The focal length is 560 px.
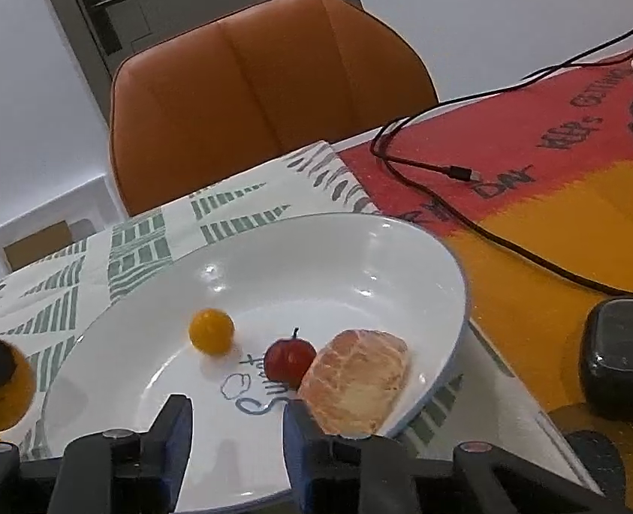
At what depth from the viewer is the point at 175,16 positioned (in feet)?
4.899

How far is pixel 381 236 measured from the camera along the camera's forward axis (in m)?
0.281

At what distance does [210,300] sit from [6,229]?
154.4cm

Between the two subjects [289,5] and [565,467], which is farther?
[289,5]

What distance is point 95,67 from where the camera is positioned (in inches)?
58.59

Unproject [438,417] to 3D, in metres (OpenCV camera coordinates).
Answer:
(0.049, 0.061, 0.209)

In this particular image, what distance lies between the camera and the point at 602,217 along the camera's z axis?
0.301 meters

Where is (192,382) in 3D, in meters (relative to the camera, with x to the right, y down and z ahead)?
(-0.061, 0.063, 0.271)

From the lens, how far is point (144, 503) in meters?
0.086

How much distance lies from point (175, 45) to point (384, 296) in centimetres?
63.3

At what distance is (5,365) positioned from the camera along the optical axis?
15.4cm

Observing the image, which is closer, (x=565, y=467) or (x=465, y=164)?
(x=565, y=467)

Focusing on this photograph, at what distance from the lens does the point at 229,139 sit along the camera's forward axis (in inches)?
29.80

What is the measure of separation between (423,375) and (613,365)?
72 millimetres

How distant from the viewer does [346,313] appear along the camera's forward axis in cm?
27.8

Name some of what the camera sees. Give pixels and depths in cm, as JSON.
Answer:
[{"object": "plate", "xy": [368, 261], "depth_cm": 28.3}, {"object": "small red fruit", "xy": [289, 356], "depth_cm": 23.8}, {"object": "small yellow fruit", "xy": [212, 332], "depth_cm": 27.6}]

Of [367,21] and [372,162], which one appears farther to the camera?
[367,21]

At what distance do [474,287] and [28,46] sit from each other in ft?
5.177
